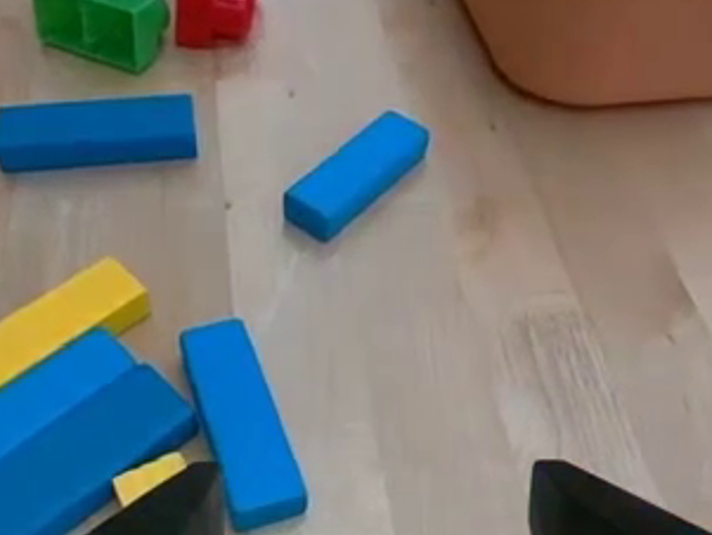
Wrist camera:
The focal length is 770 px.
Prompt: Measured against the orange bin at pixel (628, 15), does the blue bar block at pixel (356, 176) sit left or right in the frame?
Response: left

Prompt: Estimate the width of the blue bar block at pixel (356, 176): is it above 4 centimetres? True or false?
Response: false

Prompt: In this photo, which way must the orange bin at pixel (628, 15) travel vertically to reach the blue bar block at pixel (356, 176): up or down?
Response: down

